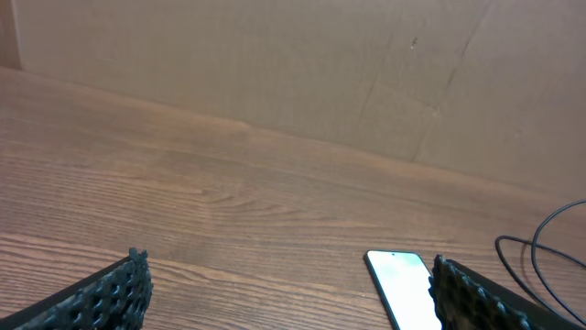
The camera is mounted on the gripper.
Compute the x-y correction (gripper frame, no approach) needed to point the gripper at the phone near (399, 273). 4.7 inches right, 7.3 inches down.
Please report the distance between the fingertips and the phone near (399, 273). About 11.2 inches.
